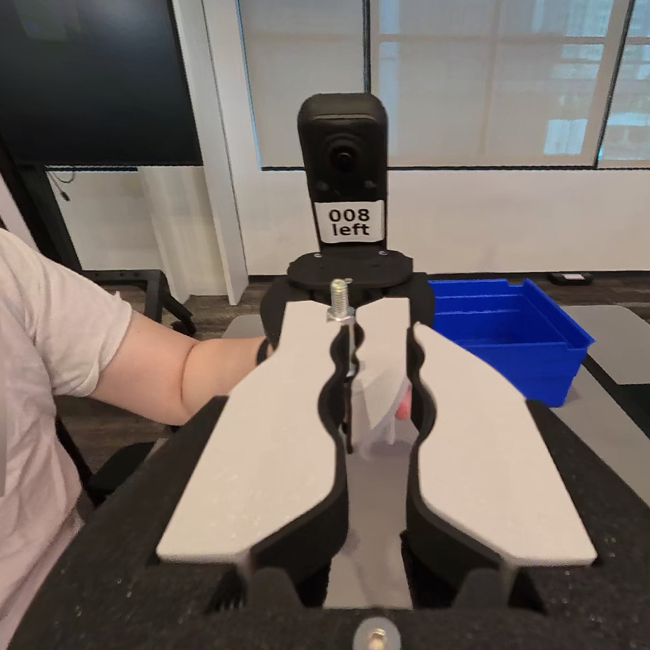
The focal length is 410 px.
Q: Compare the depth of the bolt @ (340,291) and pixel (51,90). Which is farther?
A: Pixel (51,90).
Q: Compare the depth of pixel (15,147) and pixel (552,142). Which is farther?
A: Pixel (552,142).
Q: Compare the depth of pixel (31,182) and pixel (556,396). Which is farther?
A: Pixel (31,182).
